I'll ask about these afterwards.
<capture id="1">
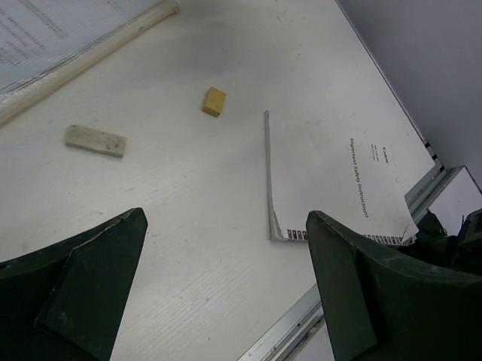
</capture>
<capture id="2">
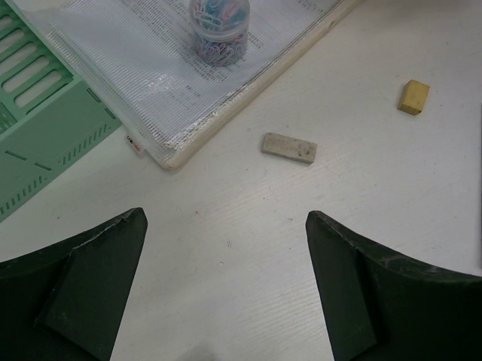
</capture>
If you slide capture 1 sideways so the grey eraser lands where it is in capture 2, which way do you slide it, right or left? right
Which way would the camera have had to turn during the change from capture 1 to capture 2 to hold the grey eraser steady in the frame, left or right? right
